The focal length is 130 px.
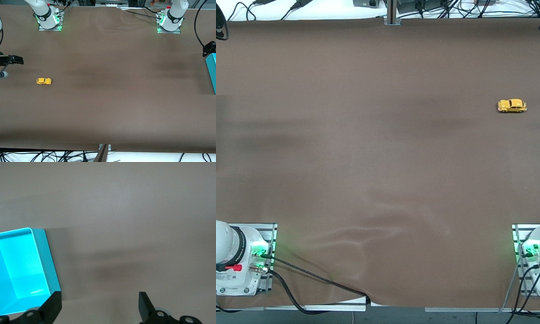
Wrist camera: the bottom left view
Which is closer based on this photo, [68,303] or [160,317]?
[160,317]

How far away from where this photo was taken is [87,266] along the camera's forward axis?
1.745 ft

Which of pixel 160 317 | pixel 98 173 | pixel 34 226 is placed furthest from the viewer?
pixel 34 226

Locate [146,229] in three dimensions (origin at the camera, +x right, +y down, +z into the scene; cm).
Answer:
(13.9, -5.8, 49.1)

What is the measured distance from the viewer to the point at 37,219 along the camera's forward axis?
498 millimetres

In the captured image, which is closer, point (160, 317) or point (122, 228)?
point (160, 317)

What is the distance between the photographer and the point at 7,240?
513 millimetres

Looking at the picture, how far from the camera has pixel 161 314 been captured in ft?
0.336

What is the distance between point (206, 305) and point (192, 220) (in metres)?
0.368

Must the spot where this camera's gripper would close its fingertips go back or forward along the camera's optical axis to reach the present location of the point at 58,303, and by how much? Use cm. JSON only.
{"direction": "back", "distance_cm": 2.3}

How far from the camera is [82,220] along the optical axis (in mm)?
492

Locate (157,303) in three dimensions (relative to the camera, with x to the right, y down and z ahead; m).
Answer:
(0.208, 0.253, 0.556)

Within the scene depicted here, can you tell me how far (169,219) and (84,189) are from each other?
330 millimetres

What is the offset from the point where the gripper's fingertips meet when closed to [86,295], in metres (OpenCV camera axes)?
(-0.085, 0.157, 0.396)

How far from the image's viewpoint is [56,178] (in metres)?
0.465

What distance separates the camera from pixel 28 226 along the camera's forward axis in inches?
19.92

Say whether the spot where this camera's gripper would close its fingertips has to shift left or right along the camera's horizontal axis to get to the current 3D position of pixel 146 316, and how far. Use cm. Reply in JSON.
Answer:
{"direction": "right", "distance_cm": 4.4}

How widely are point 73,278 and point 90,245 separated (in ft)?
0.520

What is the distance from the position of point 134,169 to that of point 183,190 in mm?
187

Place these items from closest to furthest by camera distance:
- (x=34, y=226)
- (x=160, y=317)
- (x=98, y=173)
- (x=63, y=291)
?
1. (x=160, y=317)
2. (x=98, y=173)
3. (x=34, y=226)
4. (x=63, y=291)

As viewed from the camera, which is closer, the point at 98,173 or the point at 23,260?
the point at 98,173

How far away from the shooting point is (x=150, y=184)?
457 millimetres

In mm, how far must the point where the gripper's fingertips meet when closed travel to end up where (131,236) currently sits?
360

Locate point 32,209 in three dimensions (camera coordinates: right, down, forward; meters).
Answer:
(-0.288, -0.131, 0.491)

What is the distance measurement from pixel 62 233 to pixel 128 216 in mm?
262

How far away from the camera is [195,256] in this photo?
1.664 feet

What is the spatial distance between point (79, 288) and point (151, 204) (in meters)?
0.440
